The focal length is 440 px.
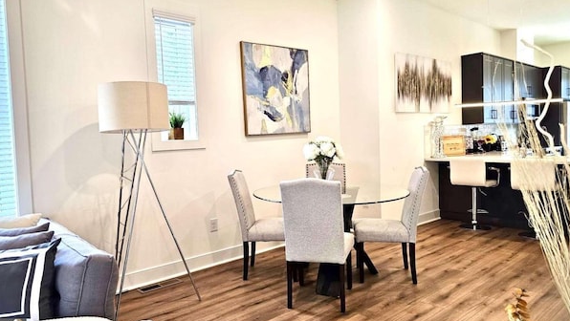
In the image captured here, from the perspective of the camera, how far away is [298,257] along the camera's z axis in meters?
3.03

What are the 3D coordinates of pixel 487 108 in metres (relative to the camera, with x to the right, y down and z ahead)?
(2.98, -0.77, 6.45)

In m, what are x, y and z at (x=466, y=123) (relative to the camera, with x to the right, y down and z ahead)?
(2.71, -0.55, 6.53)

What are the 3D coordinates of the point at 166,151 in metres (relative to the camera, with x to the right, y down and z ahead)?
(-1.03, -0.08, 3.78)

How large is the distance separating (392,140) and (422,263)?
67.4 inches

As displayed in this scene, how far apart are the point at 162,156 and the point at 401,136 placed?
2.98 m

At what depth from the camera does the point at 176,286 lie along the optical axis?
11.8ft

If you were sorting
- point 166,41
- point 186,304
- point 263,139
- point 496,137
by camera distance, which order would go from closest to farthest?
point 186,304, point 166,41, point 263,139, point 496,137

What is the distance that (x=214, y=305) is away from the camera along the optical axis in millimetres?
3171

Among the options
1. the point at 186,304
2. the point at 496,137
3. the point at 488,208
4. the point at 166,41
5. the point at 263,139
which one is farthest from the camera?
the point at 496,137

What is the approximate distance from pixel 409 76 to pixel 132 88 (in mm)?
3622

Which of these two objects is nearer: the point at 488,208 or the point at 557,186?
the point at 557,186

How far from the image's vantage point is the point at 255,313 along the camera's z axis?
2.99 metres

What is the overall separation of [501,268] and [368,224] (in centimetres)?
128

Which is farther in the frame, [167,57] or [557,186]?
[167,57]

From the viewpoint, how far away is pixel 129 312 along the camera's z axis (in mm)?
3071

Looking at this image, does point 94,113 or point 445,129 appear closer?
point 94,113

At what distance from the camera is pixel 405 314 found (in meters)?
2.90

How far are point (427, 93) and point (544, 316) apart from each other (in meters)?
3.47

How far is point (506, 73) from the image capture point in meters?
6.88

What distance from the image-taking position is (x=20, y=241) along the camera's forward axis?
2.19 meters

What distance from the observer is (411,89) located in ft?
17.9

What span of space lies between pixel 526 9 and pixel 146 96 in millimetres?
5653
